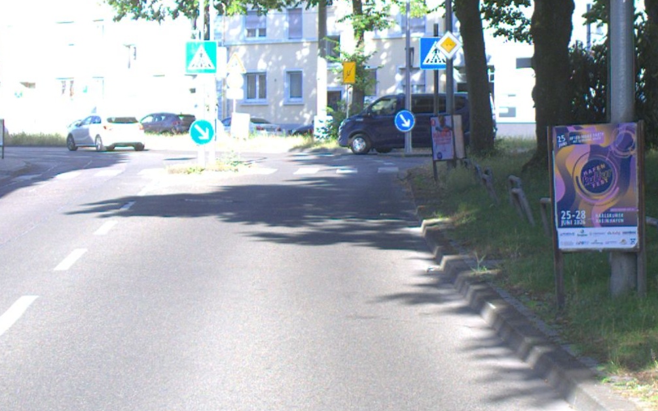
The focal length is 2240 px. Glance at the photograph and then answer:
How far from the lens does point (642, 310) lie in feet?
47.4

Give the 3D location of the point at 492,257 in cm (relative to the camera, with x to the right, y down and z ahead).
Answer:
(150, 48, 2070)

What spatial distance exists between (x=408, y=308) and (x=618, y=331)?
3.43 m

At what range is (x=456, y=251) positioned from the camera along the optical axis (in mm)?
23286

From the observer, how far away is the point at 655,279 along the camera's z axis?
15.4 m

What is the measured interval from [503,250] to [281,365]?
8473 millimetres

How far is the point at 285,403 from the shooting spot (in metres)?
11.4

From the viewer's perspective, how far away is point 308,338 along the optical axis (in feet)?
47.7

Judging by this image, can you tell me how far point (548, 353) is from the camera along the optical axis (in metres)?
13.5

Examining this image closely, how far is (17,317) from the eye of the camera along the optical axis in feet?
50.4

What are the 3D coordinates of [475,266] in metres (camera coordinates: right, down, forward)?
(1.30, 0.54, 19.97)

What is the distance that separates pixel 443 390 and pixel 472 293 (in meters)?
6.23

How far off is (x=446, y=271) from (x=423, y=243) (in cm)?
434

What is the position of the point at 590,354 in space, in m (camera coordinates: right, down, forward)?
(1.48, 0.84, 12.79)

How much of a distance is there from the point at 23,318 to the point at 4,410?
4.43 m

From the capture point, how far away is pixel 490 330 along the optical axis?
15.3 metres

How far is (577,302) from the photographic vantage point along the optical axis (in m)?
15.8
